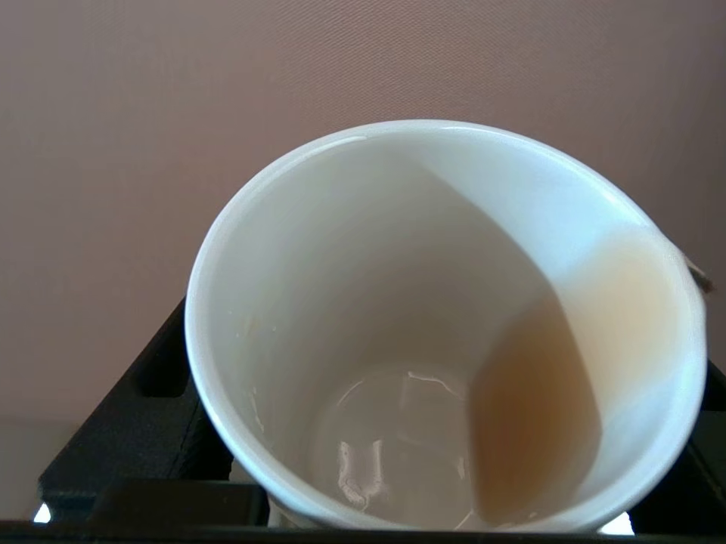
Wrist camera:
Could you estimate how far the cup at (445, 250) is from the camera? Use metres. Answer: I'd estimate 0.131 m.
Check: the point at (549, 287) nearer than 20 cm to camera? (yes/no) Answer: Yes.
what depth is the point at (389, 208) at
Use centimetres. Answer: Looks like 12.1 cm.
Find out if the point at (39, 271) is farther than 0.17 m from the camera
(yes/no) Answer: Yes.
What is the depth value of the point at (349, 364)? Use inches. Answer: The camera is 6.1 in from the point at (349, 364).
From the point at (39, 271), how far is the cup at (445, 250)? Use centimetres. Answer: Looks like 34.3 cm.
